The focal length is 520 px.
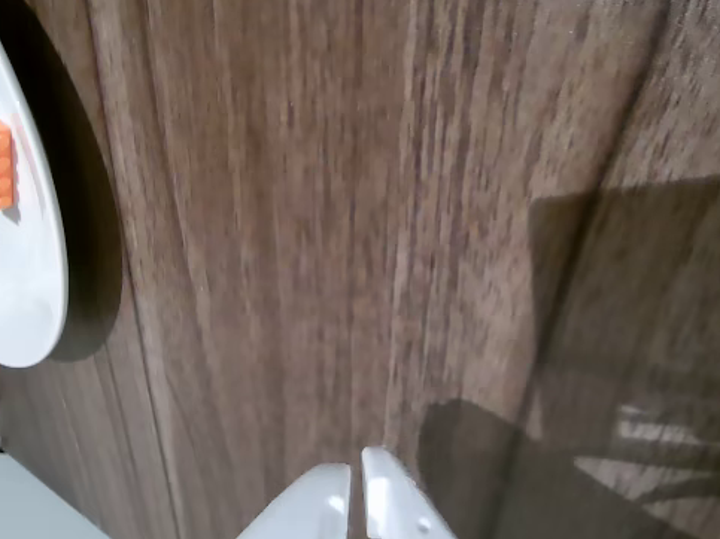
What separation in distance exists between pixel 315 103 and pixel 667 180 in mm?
75

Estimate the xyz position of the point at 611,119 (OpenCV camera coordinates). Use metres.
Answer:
(0.045, -0.027, 0.101)

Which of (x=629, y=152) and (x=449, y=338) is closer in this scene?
(x=629, y=152)

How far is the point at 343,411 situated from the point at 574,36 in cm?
11.6

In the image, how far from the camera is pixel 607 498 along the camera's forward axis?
13.0cm

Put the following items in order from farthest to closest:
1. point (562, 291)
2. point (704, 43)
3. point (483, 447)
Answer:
point (483, 447)
point (562, 291)
point (704, 43)

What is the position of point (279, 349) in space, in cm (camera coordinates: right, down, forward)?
(-2.6, 2.6, 16.7)

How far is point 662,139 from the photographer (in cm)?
9.8

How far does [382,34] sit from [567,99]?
0.040 m

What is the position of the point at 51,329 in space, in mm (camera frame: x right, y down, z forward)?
(-122, 24, 192)

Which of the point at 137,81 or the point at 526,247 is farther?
the point at 137,81

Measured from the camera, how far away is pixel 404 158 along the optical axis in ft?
0.400

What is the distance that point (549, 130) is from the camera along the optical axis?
10.6 cm

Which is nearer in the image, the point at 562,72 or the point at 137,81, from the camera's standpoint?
the point at 562,72

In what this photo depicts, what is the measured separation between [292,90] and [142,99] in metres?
0.058

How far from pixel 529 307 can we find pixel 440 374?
31 millimetres

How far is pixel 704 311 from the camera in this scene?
105 mm

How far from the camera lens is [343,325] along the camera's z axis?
15.0 centimetres

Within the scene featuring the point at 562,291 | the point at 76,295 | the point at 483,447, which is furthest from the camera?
the point at 76,295

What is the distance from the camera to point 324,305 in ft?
0.493

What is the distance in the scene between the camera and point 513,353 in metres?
0.127

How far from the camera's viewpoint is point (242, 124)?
0.141m

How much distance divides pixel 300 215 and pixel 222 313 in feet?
0.175
